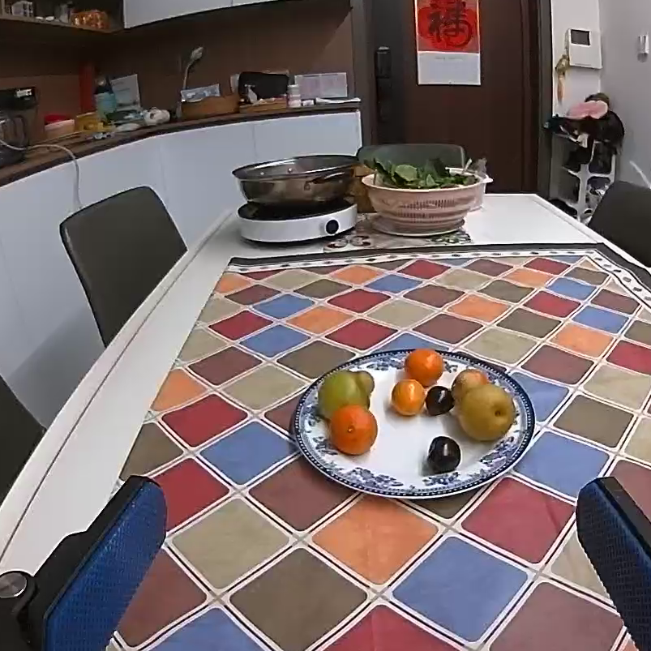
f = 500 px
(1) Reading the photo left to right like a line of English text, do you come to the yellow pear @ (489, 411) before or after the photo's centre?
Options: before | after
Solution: after
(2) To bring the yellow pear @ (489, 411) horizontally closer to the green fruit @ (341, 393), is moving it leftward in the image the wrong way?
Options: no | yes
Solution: no
